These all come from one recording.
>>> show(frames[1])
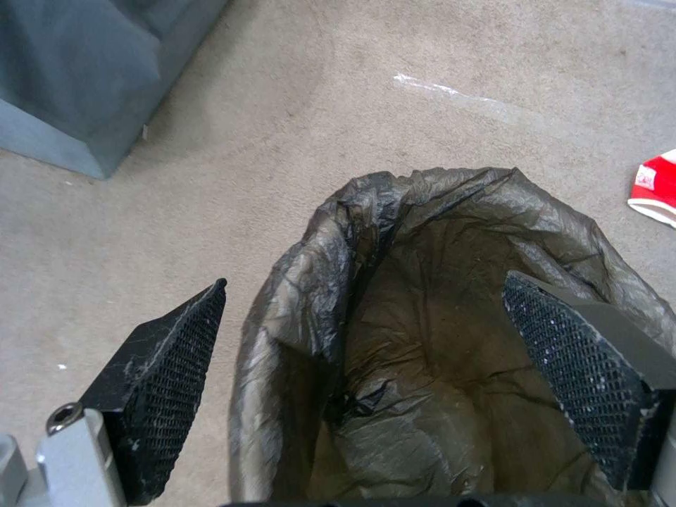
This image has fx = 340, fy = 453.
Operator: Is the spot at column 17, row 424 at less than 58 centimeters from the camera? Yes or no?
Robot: yes
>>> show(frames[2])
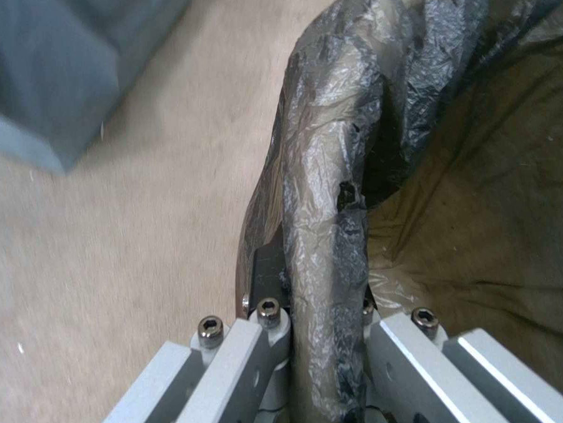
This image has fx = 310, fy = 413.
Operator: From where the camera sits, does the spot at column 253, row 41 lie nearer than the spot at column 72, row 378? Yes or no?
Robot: no
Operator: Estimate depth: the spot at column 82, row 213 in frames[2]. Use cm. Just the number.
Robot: 49.4
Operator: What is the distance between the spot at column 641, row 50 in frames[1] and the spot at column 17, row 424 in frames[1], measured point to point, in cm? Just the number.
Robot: 119.5
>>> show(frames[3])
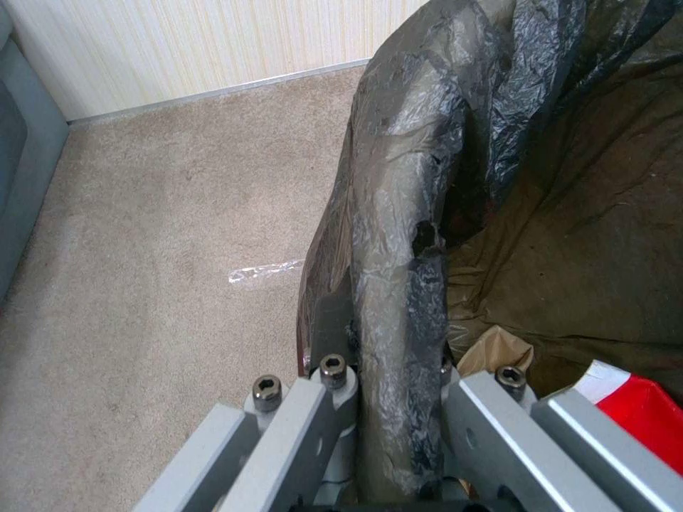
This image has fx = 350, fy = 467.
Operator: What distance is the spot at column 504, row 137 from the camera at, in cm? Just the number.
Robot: 11.6
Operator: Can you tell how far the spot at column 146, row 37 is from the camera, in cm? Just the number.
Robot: 75.5
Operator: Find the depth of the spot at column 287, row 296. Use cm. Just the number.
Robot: 61.1
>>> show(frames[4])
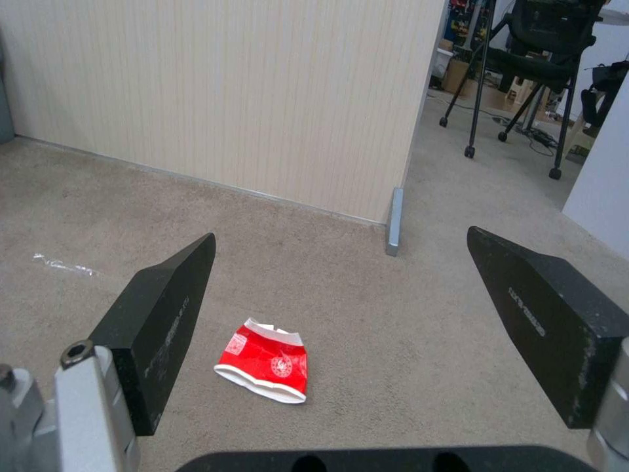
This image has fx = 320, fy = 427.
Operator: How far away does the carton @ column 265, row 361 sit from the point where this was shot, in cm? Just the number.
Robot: 58.1
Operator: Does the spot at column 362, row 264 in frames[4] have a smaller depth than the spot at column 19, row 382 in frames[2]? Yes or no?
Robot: no
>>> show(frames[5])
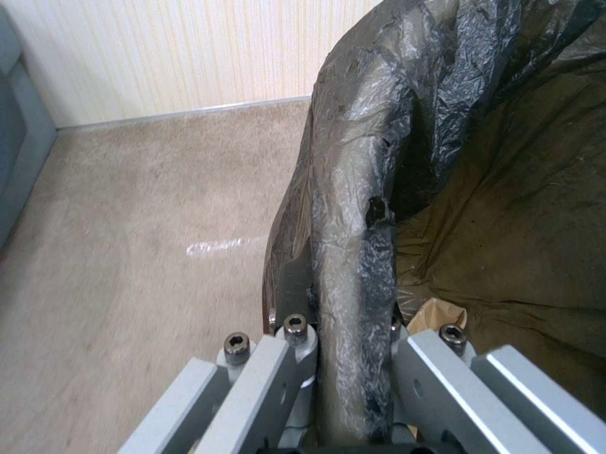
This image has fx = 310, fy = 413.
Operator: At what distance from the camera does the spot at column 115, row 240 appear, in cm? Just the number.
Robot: 72.7
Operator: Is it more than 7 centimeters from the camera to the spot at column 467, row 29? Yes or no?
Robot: yes
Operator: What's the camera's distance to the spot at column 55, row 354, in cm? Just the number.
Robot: 57.8
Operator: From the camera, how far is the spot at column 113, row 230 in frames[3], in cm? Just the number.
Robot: 70.3
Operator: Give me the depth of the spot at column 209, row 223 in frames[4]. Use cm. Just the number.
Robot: 88.9
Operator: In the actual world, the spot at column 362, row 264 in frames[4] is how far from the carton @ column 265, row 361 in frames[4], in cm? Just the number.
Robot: 39.0
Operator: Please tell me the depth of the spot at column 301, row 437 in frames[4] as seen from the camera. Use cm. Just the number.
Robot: 51.3
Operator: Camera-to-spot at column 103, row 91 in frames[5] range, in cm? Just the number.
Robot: 89.6
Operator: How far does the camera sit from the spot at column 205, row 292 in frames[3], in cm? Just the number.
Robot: 62.8
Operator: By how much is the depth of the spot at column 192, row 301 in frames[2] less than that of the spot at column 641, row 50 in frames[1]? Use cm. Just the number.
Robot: 28.9
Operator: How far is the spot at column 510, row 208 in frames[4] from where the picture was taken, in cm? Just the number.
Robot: 137.9
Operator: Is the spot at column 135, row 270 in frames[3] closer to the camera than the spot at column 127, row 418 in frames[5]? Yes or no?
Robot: no
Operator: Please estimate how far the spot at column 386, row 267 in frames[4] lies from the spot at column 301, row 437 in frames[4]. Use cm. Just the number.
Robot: 47.5
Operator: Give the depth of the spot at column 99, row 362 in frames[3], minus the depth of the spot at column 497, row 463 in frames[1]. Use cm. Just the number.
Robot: 20.7
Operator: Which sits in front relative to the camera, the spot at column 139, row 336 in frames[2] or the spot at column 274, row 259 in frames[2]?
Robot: spot at column 274, row 259 in frames[2]
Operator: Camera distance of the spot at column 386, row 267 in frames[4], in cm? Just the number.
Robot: 89.4
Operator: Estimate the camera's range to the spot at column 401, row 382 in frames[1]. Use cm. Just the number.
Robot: 42.6
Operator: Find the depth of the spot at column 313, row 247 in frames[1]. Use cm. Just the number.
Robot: 20.5
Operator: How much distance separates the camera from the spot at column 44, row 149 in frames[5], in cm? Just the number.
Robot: 85.0
